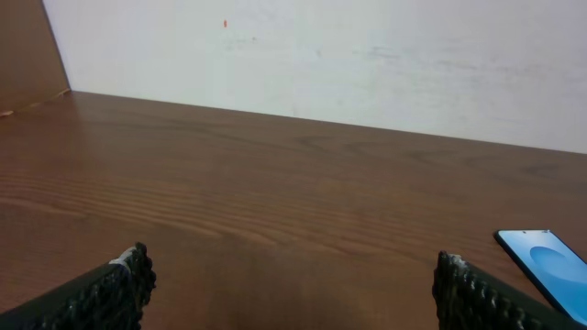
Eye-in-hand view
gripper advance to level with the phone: 16.8 cm
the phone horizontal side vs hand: Right
